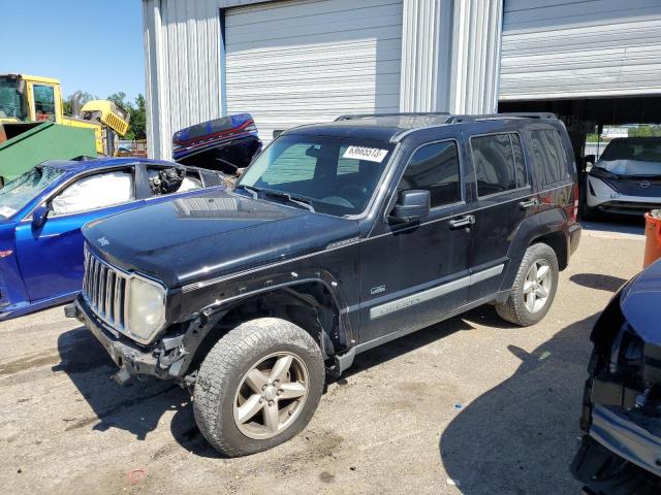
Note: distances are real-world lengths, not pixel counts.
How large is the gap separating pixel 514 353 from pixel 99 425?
11.1 ft

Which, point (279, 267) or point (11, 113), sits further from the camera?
point (11, 113)

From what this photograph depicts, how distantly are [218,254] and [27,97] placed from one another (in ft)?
45.5

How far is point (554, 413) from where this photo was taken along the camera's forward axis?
3.83 metres

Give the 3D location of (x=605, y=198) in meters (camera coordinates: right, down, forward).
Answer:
(5.26, -0.94, 10.63)

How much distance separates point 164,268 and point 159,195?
3.77m

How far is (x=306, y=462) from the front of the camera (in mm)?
3287

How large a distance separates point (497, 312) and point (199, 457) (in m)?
3.28

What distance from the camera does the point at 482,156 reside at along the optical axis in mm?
4664

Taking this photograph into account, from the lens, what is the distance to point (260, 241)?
131 inches

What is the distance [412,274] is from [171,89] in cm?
1206

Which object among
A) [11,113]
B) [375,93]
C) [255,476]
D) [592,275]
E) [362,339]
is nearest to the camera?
[255,476]

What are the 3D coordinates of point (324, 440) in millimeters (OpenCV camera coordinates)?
(-36, 1223, 3516)

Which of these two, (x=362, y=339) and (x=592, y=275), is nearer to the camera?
(x=362, y=339)

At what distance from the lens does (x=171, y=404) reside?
3.98 m

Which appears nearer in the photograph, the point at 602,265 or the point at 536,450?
the point at 536,450

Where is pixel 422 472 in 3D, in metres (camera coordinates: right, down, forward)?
(0.53, 1.29, 3.19)

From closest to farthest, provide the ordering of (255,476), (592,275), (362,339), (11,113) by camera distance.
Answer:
(255,476)
(362,339)
(592,275)
(11,113)

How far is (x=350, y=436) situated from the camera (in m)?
3.56

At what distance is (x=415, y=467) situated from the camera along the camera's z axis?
3236mm

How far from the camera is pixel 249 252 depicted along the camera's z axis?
127 inches

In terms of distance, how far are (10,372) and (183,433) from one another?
187 centimetres

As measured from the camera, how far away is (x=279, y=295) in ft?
11.2
